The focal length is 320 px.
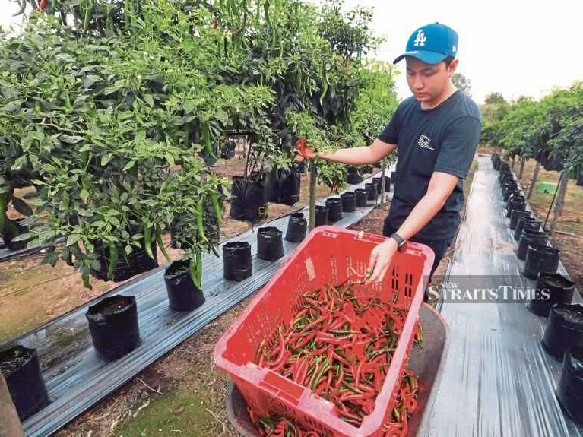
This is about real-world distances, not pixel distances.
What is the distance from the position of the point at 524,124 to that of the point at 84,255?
12.6 metres

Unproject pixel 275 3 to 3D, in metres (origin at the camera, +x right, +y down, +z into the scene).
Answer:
(-0.11, -1.57, 2.34)

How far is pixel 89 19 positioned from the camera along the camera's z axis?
194cm

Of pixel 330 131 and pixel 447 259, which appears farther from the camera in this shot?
pixel 447 259

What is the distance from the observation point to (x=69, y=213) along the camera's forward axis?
4.42 ft

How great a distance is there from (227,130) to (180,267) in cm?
211

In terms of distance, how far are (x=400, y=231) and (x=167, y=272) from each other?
2968 mm

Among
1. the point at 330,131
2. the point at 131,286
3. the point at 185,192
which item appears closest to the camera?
the point at 185,192

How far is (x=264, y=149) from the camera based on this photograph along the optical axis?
8.00 ft

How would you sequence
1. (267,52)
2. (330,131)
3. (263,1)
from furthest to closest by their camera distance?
(330,131), (267,52), (263,1)

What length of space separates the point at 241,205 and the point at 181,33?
2328 millimetres

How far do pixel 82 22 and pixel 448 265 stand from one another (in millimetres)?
4981

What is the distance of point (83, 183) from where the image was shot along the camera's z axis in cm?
134

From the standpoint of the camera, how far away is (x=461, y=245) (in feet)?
18.1

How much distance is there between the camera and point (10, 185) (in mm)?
1328

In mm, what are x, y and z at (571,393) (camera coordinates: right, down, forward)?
(2055, 1281, 2229)

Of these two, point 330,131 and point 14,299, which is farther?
point 14,299

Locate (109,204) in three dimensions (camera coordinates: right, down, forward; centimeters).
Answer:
(-78, -6, 143)

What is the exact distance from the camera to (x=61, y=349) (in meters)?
3.15

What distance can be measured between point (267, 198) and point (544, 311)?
11.3ft

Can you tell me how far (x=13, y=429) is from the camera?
200 cm

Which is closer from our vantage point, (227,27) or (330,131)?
(227,27)

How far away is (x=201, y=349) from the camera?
3292 millimetres
